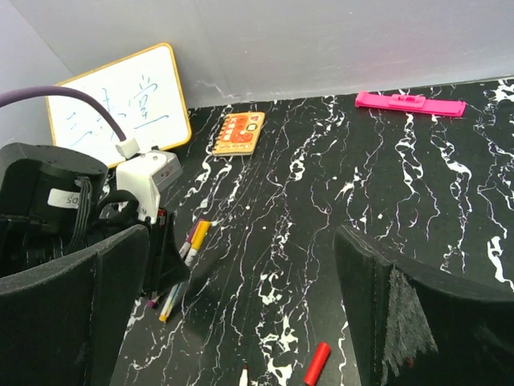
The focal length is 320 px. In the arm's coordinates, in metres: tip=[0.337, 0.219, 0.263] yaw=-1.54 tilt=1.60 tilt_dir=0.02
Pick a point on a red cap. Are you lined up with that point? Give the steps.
Red cap: at (324, 349)
Where the gripper would land if lowered straight down: (326, 354)
Offset right in the image ≈ -0.001 m
Offset up in the image ≈ 0.005 m
Image right, in the arm's axes = (cos(yaw), sin(yaw)) = (cos(-1.54), sin(-1.54)) = (0.031, -1.000)
Image up, in the arm's axes = (-sin(yaw), cos(yaw)) = (1.000, 0.031)
Move = offset right * image right + offset up * image up = -0.001 * (0.031, -1.000) + 0.005 * (1.000, 0.031) = (0.005, 0.001) m
New position = tip + move = (0.337, 0.219) + (0.005, 0.001) = (0.342, 0.220) m
Distance to move = sqrt(0.005^2 + 0.001^2) = 0.005 m
Lined up (within 0.02 m)? 0.005 < 0.02, so yes
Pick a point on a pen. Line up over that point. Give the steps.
Pen: at (204, 225)
Where the gripper would land if lowered straight down: (326, 354)
Offset right in the image ≈ -0.152 m
Offset up in the image ≈ 0.196 m
Image right, in the arm's axes = (cos(yaw), sin(yaw)) = (cos(-1.54), sin(-1.54)) = (0.031, -1.000)
Image up, in the arm's axes = (-sin(yaw), cos(yaw)) = (1.000, 0.031)
Move = offset right * image right + offset up * image up = -0.152 * (0.031, -1.000) + 0.196 * (1.000, 0.031) = (0.191, 0.158) m
New position = tip + move = (0.337, 0.219) + (0.191, 0.158) = (0.528, 0.377) m
Distance to move = sqrt(0.191^2 + 0.158^2) = 0.248 m
Lined up before the move (within 0.02 m)? 0.248 >= 0.02, so no
